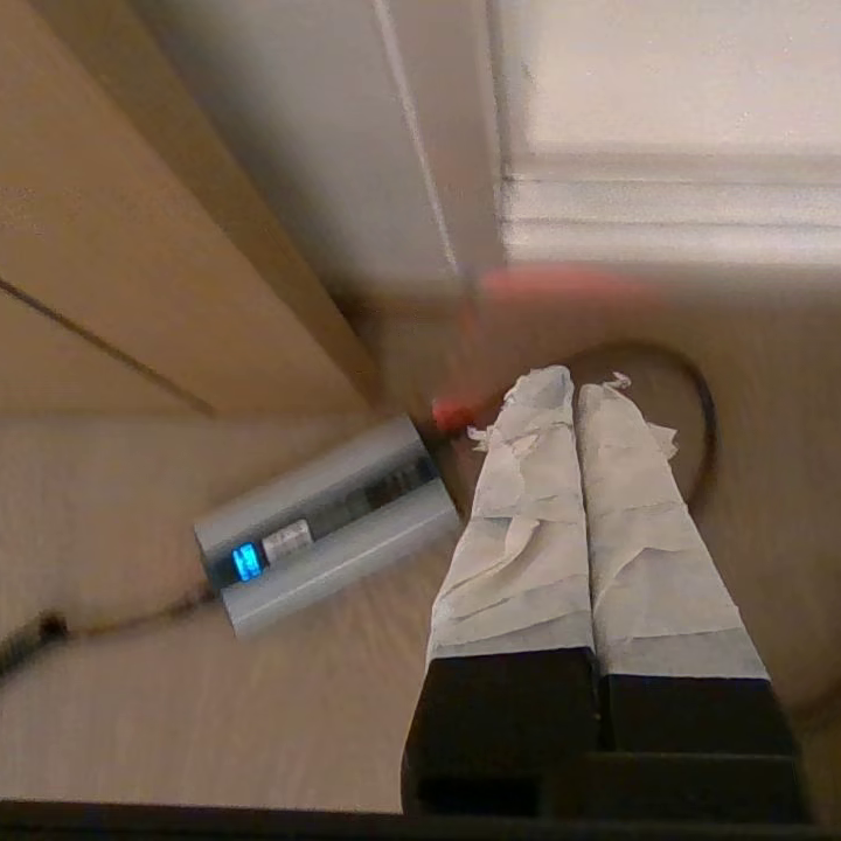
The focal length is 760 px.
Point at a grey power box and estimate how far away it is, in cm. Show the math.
Pixel: (349, 512)
Endpoints: (210, 582), (436, 469)
Span in the image = √((436 - 210)² + (582 - 469)²) = 253 px
True span ≈ 22.0 cm
Distance = focal length · true span / span in the image = 760 · 22.0 / 253 = 66.1 cm
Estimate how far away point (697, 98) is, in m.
0.721
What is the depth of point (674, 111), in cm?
72.0
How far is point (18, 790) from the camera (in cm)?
68.7
